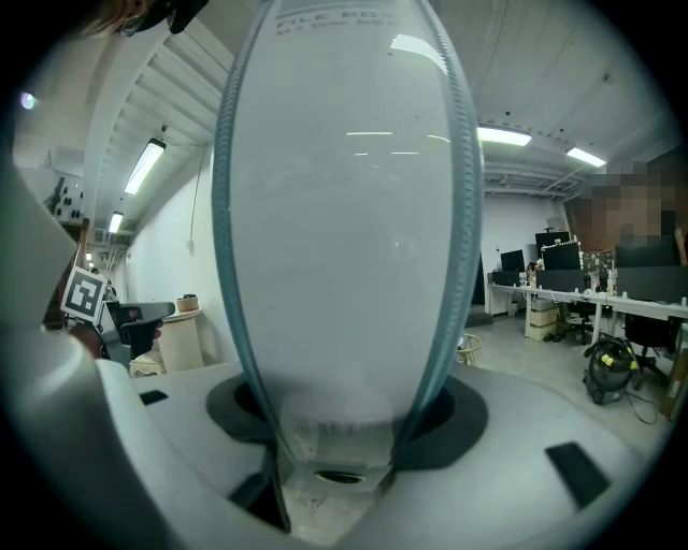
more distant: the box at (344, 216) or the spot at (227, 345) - The spot at (227, 345).
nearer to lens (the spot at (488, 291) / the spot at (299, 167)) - The spot at (299, 167).
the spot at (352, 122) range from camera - 1.5 inches.
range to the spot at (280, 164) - 1.7 inches.
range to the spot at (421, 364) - 2.2 inches.
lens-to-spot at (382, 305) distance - 2.0 inches.
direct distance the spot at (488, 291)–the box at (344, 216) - 158.2 inches.
